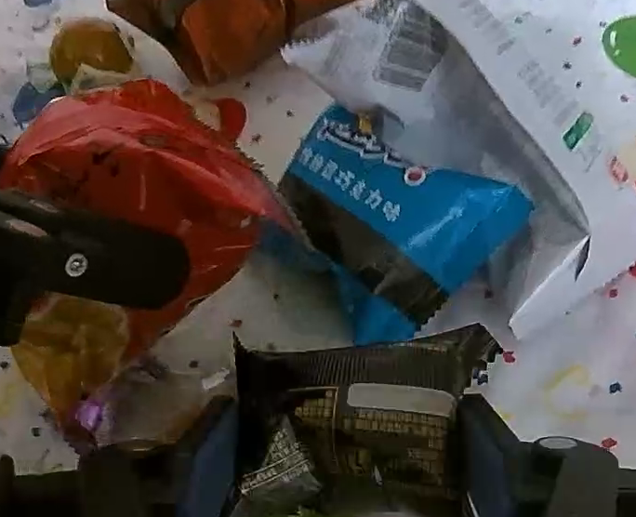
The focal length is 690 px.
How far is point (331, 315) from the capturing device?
21.6 cm

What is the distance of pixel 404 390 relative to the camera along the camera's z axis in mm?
126

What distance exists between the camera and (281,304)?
0.729 ft

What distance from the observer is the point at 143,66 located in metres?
0.316

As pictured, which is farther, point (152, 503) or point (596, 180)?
point (596, 180)

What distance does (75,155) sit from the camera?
15.3 cm

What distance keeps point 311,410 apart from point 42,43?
31.6 cm

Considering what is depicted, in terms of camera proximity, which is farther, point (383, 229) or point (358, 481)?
point (383, 229)

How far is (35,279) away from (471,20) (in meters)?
0.136

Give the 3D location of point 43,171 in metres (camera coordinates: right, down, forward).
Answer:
(-0.064, -0.020, 0.154)

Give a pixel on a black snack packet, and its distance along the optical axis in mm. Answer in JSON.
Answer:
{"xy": [354, 424], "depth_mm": 125}

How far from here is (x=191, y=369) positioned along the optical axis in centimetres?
21.4

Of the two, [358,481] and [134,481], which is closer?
[134,481]

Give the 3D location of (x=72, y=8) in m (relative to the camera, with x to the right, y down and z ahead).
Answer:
(-0.146, -0.147, 0.376)

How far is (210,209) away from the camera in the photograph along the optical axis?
6.37 inches

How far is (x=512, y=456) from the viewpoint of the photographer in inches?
3.65

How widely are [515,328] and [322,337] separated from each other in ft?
0.193

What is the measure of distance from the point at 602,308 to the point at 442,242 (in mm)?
56
